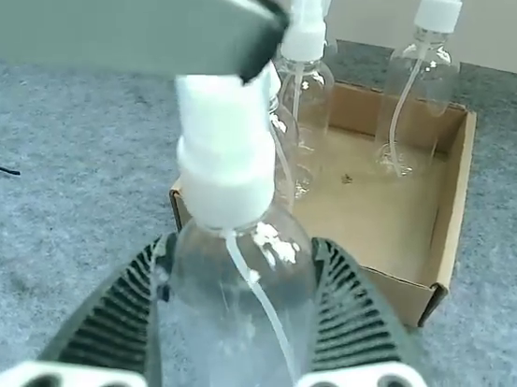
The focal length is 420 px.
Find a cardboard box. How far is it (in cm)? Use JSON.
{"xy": [399, 227], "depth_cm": 26.8}
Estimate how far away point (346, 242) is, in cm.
26.0
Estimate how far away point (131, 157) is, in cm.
32.8
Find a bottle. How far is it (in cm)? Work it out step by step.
Location: (422, 74)
Edge pixels: (392, 54), (458, 70)
Span in pixels = sqrt((458 - 392)^2 + (70 - 54)^2) = 68 px
Physical span ≈ 4.0 cm
Depth = focal length * physical span / span in pixels = 420 * 4.0 / 68 = 24.7 cm
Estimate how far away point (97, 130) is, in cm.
35.5
